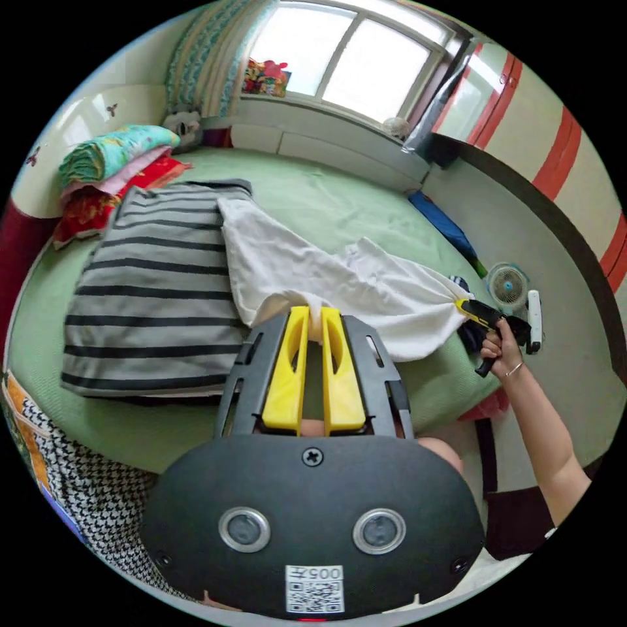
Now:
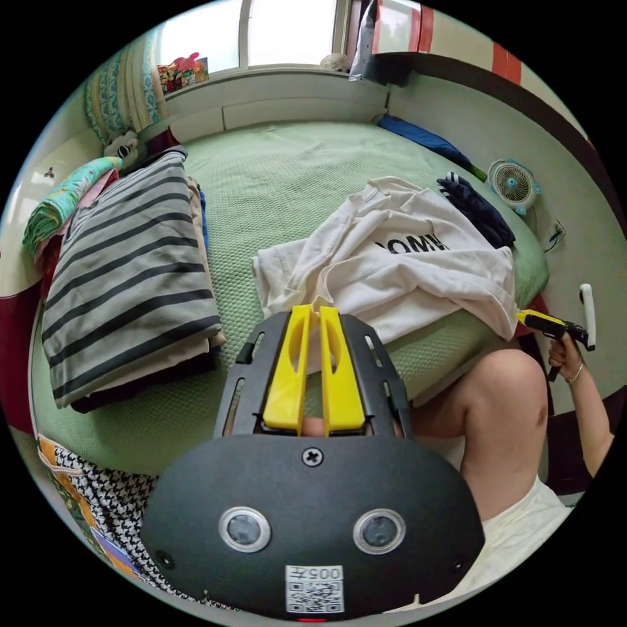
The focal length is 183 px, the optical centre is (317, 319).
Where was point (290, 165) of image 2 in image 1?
[326, 231]
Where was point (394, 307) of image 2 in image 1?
hidden
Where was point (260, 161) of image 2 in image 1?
[302, 214]
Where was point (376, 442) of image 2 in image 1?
on the gripper
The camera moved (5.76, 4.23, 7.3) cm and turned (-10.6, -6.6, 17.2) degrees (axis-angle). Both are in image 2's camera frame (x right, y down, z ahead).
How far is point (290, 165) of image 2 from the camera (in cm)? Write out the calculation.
Match in image 1: (326, 231)
Lens distortion: too large to triangulate
Depth by eye ≈ 36.2 cm
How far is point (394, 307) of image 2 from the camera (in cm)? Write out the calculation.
Match in image 1: hidden, so can't triangulate
Depth by eye ≈ 22.8 cm
